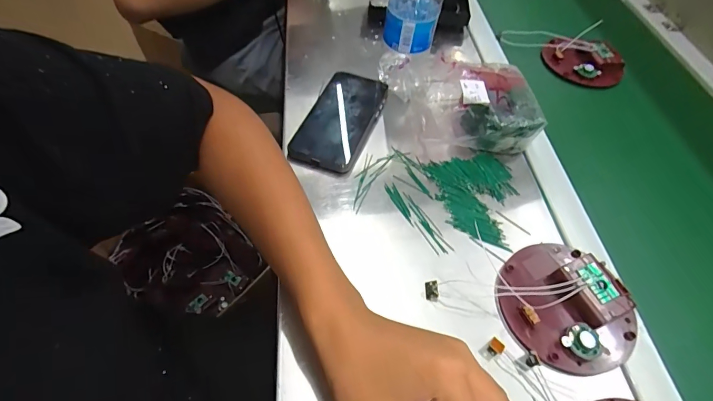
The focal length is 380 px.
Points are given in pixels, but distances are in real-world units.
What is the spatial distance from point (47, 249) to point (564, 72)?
64.3cm

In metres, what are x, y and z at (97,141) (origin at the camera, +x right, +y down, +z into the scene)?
(-0.174, -0.039, 0.254)

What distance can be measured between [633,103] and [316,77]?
18.13 inches

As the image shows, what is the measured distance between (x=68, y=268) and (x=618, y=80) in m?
0.693

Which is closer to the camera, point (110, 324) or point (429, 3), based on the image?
point (110, 324)

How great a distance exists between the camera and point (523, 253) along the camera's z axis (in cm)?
38.4

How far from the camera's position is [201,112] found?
1.060 feet

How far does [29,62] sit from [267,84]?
2.125 ft

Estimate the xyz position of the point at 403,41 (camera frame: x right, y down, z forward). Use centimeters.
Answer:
(5.7, -19.2, 45.6)

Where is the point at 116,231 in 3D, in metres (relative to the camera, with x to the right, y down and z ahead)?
(-0.191, 0.025, 0.301)

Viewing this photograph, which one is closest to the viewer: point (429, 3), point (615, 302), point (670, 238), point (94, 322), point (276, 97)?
point (94, 322)

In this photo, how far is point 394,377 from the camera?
23.4 cm

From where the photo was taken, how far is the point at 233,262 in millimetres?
872

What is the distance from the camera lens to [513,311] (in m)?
0.352

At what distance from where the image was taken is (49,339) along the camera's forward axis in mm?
215

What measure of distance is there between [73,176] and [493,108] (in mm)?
393

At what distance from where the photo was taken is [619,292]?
1.139ft

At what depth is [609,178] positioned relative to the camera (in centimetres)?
55.9

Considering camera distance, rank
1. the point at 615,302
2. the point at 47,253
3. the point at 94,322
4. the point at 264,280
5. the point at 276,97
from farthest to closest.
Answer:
the point at 276,97 > the point at 264,280 > the point at 615,302 > the point at 94,322 > the point at 47,253

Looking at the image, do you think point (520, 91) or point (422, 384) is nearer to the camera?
point (422, 384)

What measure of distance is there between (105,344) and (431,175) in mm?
343

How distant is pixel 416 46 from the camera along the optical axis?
1.514 ft

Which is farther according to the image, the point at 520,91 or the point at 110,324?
the point at 520,91
